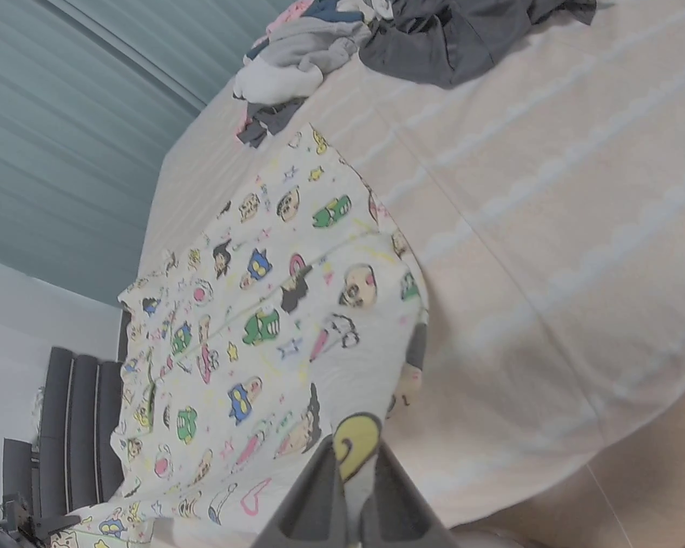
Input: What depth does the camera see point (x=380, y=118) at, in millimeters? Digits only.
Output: 322
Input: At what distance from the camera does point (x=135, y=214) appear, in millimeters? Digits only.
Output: 1525
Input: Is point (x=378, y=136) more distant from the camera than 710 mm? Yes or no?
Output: No
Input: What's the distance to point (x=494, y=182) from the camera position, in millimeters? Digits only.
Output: 204
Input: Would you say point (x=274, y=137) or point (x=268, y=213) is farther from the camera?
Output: point (x=274, y=137)
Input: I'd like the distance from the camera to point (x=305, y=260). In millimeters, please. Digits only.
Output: 284
